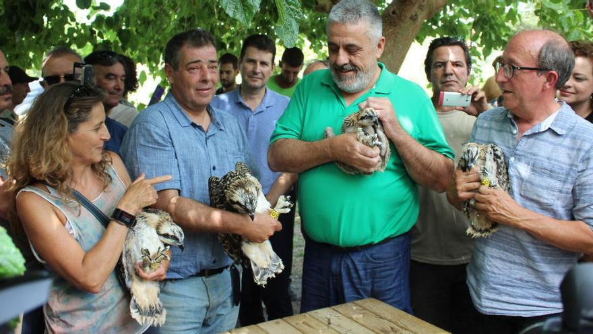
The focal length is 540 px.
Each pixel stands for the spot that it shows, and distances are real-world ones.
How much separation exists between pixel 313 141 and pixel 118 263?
1244 mm

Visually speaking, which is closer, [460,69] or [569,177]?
[569,177]

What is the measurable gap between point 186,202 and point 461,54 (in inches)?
94.1

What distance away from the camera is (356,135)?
2820 mm

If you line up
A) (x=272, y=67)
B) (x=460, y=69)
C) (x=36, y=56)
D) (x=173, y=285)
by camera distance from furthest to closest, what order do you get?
(x=36, y=56)
(x=272, y=67)
(x=460, y=69)
(x=173, y=285)

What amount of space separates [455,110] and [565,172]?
1308 mm

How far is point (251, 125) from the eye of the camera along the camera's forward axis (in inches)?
191

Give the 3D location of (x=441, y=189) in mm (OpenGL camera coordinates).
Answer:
(825, -127, -3090)

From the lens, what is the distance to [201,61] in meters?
3.22

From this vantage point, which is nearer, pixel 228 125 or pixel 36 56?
pixel 228 125

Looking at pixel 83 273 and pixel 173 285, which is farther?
pixel 173 285

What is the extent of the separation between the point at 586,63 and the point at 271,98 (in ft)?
8.66

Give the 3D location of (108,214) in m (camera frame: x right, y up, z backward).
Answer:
(-0.92, -0.24, -2.67)

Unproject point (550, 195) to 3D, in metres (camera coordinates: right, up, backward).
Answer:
(1.24, -0.14, -2.63)

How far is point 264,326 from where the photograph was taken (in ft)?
8.68

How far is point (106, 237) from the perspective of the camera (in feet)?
8.10

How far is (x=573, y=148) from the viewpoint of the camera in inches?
102

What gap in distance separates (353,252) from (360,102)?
86 cm

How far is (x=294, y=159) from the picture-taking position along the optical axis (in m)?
3.09

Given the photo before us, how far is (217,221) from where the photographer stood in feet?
9.11

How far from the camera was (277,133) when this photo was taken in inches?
130

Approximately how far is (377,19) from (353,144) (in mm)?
812

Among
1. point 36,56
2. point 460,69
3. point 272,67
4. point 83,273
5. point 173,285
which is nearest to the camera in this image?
point 83,273
